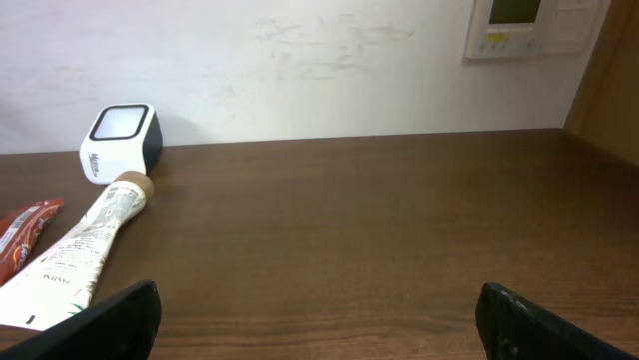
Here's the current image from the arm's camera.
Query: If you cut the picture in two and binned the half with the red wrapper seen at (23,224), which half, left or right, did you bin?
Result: Left.
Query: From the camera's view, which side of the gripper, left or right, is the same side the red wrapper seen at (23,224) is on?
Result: Left.
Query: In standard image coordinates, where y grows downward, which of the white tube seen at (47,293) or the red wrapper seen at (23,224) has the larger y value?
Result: The white tube.
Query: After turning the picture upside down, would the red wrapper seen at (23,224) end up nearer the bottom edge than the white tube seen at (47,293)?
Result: Yes.
